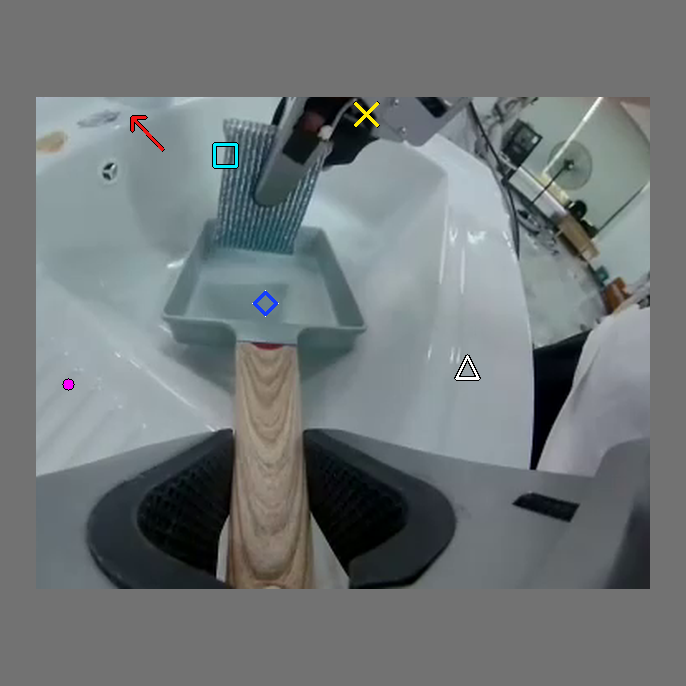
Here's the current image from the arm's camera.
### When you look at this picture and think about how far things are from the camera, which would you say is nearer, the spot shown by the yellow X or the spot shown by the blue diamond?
spot shown by the yellow X

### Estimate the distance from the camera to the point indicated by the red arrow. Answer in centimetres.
11.8

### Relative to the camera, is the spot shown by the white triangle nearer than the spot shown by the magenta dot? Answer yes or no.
no

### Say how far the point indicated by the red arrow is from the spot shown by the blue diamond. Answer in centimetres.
23.3

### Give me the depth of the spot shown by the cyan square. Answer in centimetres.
15.1

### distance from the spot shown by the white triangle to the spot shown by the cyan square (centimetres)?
27.8

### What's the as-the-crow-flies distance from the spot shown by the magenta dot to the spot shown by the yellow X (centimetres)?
27.1

